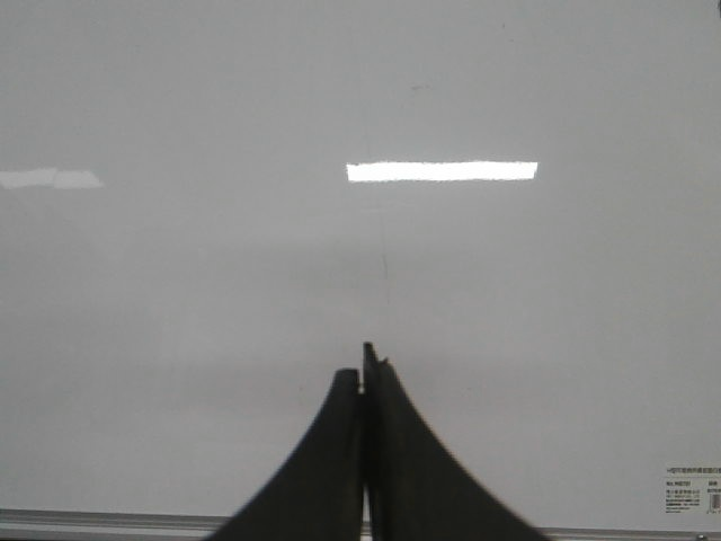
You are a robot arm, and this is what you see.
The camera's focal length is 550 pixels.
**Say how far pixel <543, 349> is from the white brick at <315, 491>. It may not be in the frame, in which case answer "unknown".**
unknown

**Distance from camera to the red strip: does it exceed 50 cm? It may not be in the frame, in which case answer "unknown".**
unknown

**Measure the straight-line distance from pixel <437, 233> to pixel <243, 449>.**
It's about 17 cm.

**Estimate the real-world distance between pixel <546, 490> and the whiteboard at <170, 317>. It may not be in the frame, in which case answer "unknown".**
I'd say 23 cm.

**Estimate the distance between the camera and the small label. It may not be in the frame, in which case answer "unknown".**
The camera is 31 cm from the small label.

